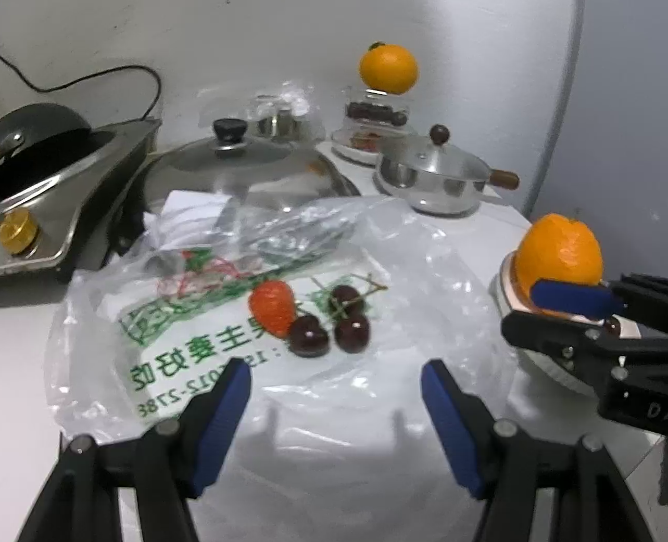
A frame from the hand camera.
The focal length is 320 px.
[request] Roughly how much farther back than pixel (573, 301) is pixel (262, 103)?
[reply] The gap is 305 millimetres.
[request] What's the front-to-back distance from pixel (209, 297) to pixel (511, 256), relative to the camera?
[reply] Around 43 millimetres, I think.
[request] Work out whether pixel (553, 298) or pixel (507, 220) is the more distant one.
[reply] It would be pixel (507, 220).
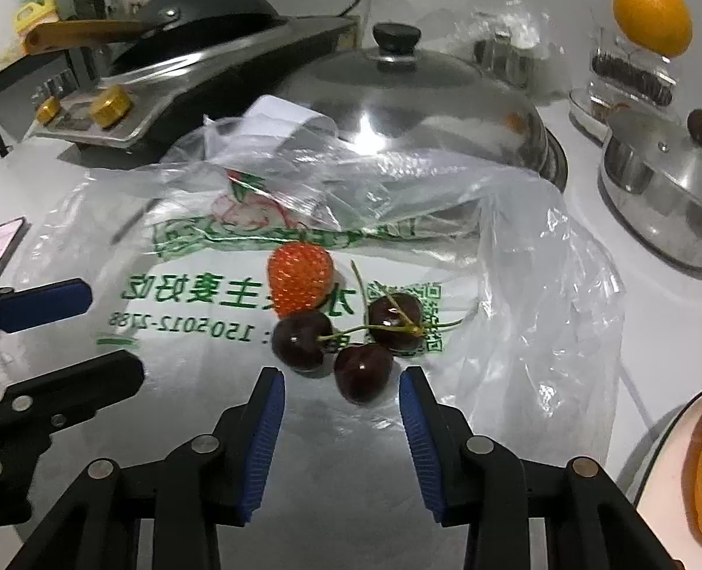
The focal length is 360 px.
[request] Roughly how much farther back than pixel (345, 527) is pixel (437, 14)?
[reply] The gap is 306 millimetres.
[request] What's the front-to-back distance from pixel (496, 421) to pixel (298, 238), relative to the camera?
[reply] Around 88 millimetres, I think.
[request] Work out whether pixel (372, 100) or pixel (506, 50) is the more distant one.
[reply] It would be pixel (506, 50).
